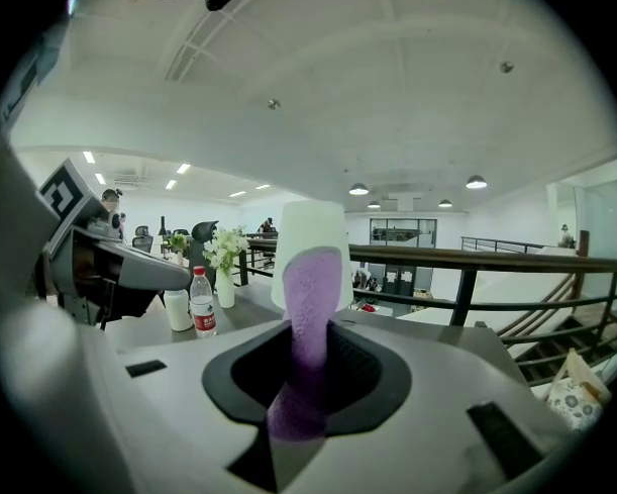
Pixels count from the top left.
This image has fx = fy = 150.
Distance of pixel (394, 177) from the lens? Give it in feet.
14.4 ft

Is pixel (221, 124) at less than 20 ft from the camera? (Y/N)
Y

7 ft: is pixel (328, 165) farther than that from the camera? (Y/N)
Y

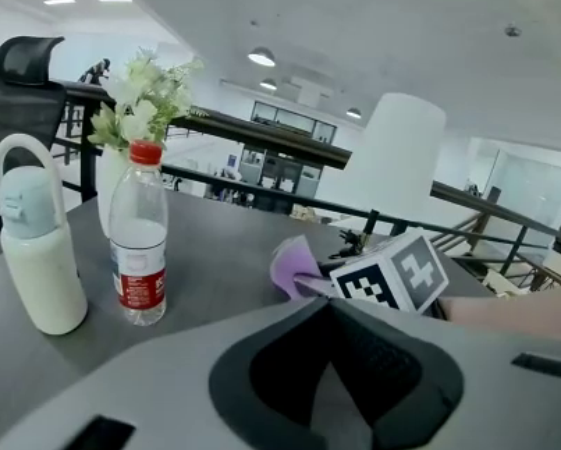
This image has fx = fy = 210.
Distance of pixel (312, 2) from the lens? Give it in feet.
7.5 ft

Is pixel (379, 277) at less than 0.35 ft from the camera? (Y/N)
N

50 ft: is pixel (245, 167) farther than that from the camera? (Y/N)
N

